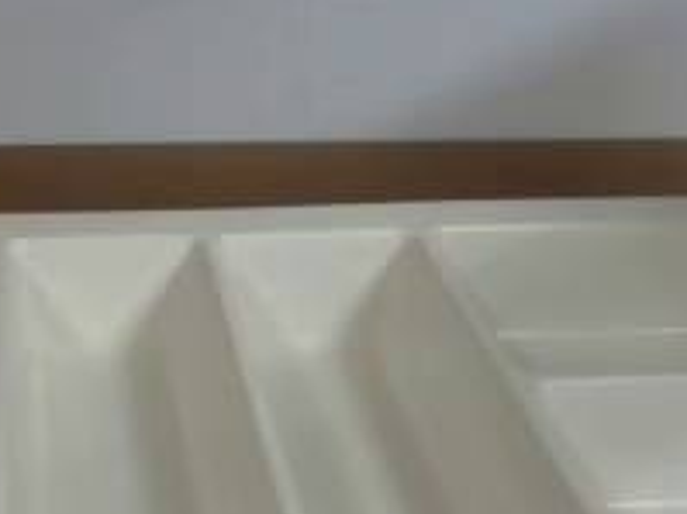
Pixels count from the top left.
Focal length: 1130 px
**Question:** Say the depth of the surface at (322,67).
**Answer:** 24.5 inches

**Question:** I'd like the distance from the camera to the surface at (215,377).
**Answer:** 15.6 inches

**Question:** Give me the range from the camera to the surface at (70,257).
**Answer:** 16.0 inches

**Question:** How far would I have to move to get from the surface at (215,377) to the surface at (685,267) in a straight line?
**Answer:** 7.5 inches

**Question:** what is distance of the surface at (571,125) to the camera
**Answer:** 26.4 inches

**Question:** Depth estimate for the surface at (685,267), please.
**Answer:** 18.4 inches

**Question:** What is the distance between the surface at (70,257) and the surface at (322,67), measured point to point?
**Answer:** 10.0 inches

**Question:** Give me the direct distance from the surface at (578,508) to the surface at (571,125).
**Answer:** 15.3 inches

